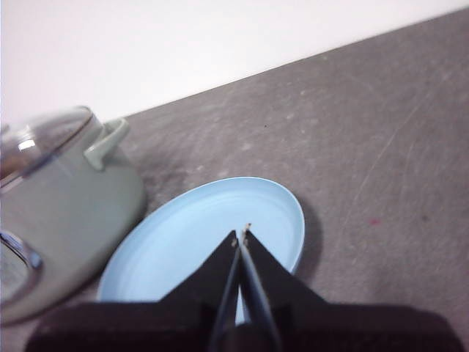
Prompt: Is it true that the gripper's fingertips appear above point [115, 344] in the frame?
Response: Yes.

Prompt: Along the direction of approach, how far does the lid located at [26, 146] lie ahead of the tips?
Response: The fingertips would draw even with the lid located at [26, 146] after a forward move of 12.4 inches.

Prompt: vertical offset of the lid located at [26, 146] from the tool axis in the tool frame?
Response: The up/down offset of the lid located at [26, 146] from the tool axis, in gripper coordinates, is 2.1 inches down.

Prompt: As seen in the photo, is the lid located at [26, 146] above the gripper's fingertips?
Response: Yes.

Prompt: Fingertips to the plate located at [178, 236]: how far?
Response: The distance separating the plate from the fingertips is 9.3 inches.

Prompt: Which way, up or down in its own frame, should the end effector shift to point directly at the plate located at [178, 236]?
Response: In the tool frame, pointing straight at the plate located at [178, 236] requires the gripper to move down.

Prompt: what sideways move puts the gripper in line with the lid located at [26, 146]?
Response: The left/right displacement of the lid located at [26, 146] relative to the tool tip is 11.3 inches left.

